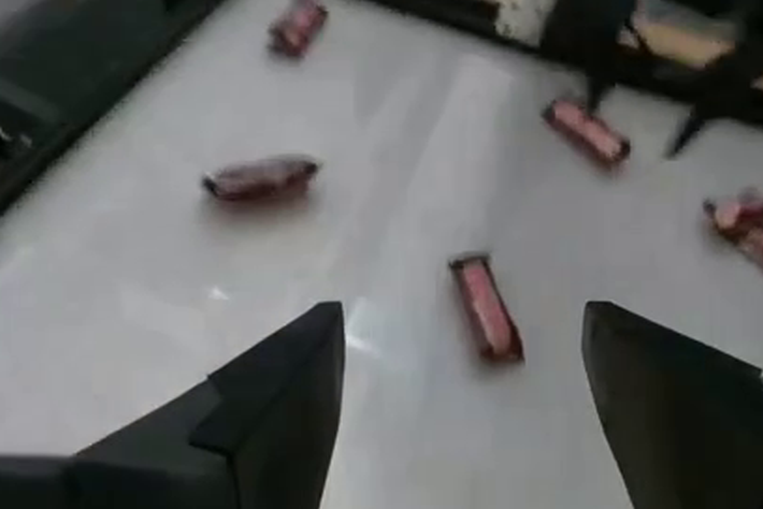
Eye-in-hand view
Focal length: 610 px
For the fingers to point straight at the brown PayDay bar at <500, 343>, how much horizontal and vertical travel is needed? A rough figure will do.
Answer: Right 50 mm and down 157 mm.
What's the distance to the brown PayDay bar at <500, 343> from the camera position? A rough figure will do.
Answer: ~417 mm.
